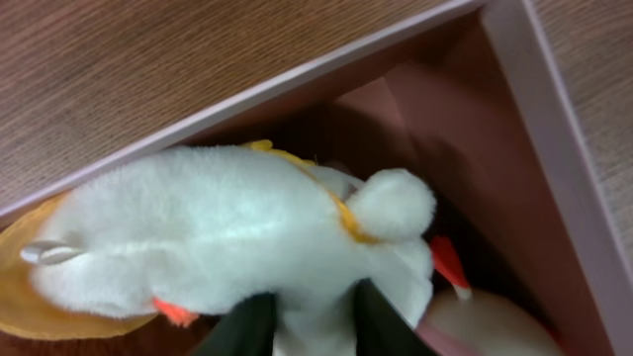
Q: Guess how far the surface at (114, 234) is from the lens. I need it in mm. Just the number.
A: 81
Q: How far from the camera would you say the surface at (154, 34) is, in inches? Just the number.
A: 5.7
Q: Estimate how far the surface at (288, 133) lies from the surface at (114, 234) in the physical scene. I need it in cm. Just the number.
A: 8.8
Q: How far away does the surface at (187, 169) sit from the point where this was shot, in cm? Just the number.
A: 8.4
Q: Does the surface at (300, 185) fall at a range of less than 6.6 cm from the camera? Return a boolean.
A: False
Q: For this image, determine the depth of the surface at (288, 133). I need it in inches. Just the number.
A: 6.0
